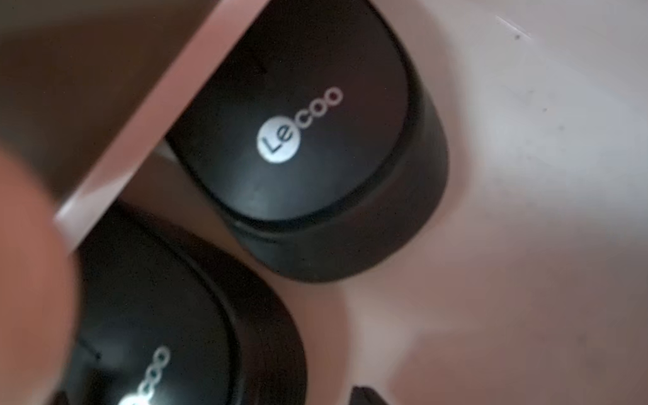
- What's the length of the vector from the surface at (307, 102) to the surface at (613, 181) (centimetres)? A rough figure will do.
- About 8 centimeters
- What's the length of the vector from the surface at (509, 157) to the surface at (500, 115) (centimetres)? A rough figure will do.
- About 1 centimeter
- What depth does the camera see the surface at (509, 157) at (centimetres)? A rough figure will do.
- About 14 centimeters
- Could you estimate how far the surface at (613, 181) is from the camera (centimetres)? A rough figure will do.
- About 13 centimeters
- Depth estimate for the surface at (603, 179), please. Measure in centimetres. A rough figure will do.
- About 13 centimeters
